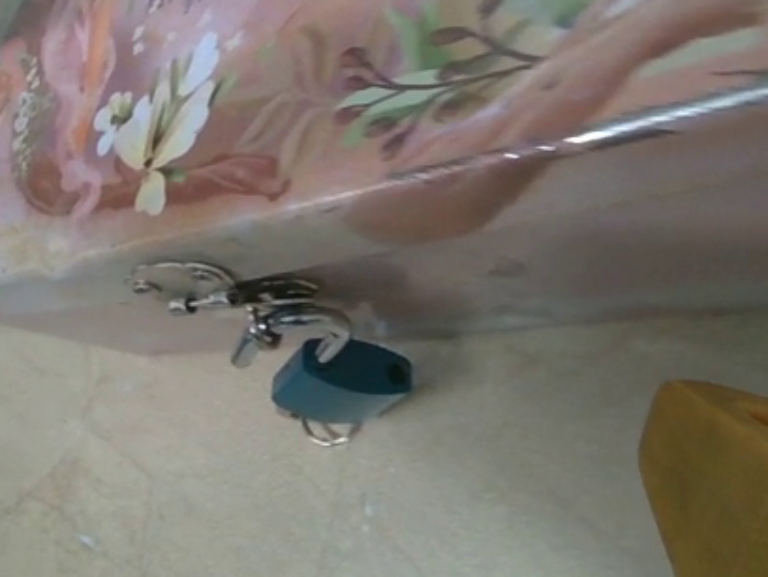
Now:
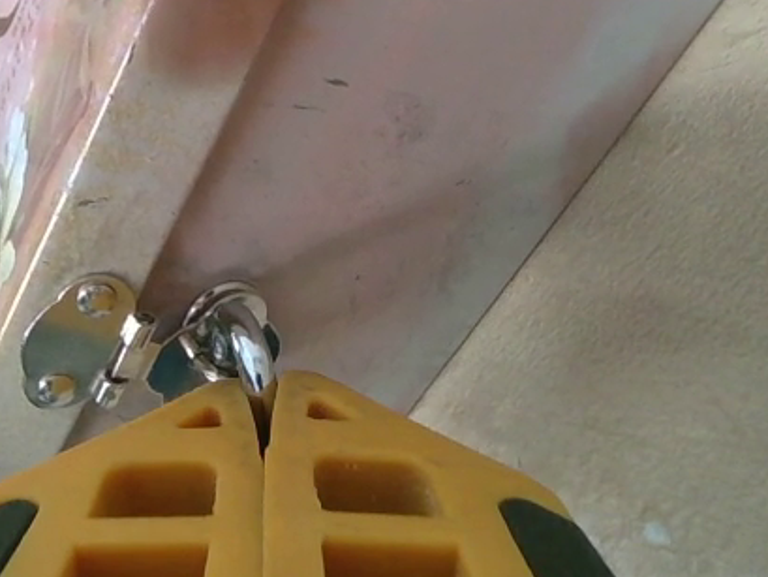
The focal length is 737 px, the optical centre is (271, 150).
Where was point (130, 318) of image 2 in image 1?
moved
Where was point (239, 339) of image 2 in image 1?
moved
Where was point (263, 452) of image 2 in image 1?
on the gripper
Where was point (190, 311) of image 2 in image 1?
moved
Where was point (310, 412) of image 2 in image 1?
on the gripper
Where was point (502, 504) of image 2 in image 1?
on the gripper
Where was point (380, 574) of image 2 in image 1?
on the gripper
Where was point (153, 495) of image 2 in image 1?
on the gripper
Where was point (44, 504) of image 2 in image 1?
on the gripper
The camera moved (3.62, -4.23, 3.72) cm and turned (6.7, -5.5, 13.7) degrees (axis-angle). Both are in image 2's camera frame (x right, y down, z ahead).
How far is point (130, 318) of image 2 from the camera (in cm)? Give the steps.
In image 1: it moved, so can't triangulate
Depth by eye ≈ 9.3 cm
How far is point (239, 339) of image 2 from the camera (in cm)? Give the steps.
In image 1: it moved, so can't triangulate
Depth by eye ≈ 9.3 cm
